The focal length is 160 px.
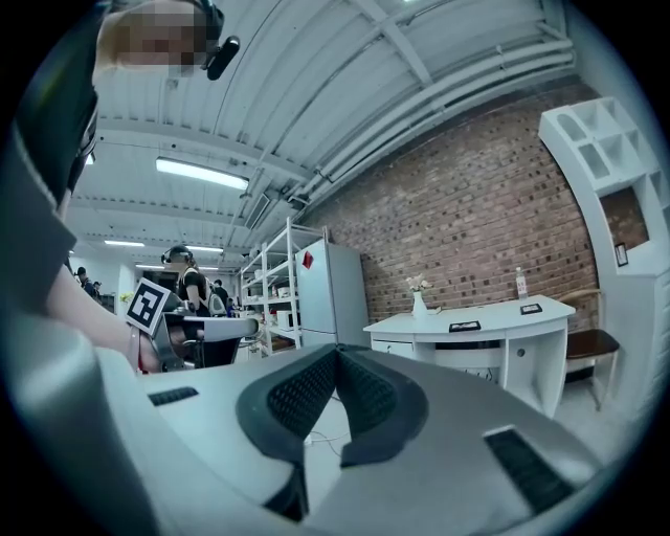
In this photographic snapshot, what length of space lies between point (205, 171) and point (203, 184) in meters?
0.995

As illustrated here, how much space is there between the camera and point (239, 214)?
128.07 inches

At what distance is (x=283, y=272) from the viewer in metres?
2.221

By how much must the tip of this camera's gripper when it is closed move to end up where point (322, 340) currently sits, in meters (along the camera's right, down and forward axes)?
(-0.114, 0.686, 1.285)

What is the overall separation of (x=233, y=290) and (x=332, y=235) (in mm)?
4310

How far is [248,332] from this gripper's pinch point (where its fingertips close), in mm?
153

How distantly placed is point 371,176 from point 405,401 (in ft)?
7.260

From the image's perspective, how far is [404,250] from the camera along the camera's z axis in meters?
1.506

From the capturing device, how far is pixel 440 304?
121.1 cm

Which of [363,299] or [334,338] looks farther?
[363,299]

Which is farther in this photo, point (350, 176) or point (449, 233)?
point (350, 176)

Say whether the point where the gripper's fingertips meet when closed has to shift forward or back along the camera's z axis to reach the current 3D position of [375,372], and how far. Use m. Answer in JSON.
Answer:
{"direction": "back", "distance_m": 0.042}

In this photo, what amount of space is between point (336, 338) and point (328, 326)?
5.30 inches

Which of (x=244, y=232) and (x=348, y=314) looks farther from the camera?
(x=244, y=232)

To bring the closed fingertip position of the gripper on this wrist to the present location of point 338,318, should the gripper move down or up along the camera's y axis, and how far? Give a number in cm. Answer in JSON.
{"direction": "down", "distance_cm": 45.9}

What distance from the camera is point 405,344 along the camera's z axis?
0.873 m

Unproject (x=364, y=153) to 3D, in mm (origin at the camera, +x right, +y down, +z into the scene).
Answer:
(343, -1290, 1622)

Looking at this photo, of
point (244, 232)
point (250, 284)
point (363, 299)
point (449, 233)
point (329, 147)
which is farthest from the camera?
point (244, 232)

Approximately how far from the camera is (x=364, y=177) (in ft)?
6.370

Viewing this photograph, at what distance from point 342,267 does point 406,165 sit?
1.337 metres

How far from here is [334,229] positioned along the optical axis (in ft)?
7.605

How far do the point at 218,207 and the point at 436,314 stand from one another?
161.76 inches

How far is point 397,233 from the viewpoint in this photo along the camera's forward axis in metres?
1.577

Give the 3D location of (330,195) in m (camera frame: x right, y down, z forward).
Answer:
(-0.089, -1.109, 2.463)

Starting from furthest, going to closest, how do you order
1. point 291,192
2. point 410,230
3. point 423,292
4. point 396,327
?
1. point 291,192
2. point 410,230
3. point 423,292
4. point 396,327

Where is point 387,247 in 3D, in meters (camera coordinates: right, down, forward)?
(0.566, -0.164, 1.652)

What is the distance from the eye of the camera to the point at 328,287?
139.4 cm
